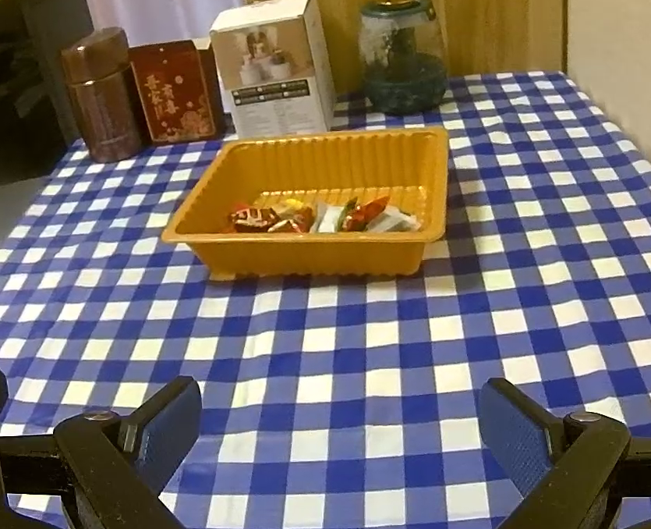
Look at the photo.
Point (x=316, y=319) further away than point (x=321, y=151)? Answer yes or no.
no

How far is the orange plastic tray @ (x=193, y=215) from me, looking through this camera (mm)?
approx. 597 mm

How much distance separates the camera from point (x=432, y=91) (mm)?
approx. 802 mm

